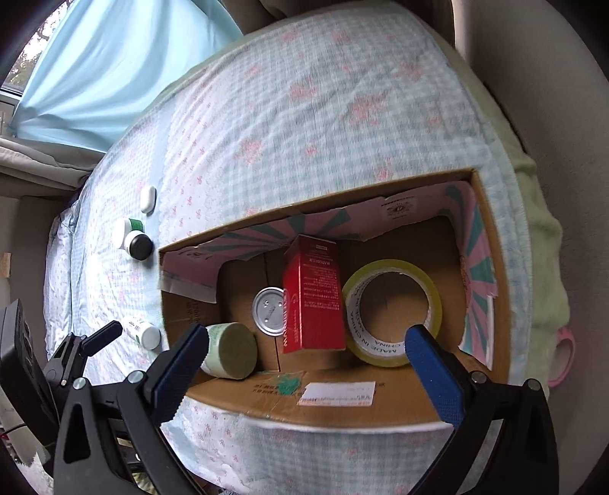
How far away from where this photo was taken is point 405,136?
227 mm

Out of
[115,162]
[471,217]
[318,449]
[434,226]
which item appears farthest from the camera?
[115,162]

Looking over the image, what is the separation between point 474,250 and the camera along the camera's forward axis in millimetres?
145

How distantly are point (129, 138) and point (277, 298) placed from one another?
0.736 metres

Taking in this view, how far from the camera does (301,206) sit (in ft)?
0.544

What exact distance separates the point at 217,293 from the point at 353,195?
23.4cm

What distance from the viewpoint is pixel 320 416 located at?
0.505 feet

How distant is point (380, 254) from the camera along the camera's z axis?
23.0cm

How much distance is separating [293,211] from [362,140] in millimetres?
154

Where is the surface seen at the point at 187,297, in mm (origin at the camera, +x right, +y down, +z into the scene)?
(-142, 44, 255)

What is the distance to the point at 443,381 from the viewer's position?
0.071 metres

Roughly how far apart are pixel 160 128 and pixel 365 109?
0.501m

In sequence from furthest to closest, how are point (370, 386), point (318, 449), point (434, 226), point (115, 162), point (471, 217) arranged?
point (115, 162) → point (318, 449) → point (434, 226) → point (370, 386) → point (471, 217)

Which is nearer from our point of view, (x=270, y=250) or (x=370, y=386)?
(x=370, y=386)

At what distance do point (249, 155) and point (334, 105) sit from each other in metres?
0.142

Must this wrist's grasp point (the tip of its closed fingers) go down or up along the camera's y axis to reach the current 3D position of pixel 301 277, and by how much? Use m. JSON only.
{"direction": "up", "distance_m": 0.023}

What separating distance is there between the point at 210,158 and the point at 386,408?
413 millimetres

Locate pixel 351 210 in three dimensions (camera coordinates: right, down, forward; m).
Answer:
(0.034, -0.036, 0.164)

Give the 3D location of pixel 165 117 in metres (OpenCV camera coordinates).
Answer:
(-0.361, -0.371, 0.437)

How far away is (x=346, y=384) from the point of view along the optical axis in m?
0.192

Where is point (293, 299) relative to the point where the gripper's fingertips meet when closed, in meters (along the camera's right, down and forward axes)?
(-0.011, -0.004, 0.070)

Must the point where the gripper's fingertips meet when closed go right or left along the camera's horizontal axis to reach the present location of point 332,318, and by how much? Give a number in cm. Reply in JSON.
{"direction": "right", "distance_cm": 2.2}

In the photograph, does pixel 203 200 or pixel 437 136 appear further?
pixel 203 200

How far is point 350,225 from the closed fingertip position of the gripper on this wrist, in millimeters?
98

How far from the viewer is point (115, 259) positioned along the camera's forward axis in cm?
47.5

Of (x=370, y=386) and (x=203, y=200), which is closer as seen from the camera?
(x=370, y=386)

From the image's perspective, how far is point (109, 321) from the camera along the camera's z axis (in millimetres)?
483
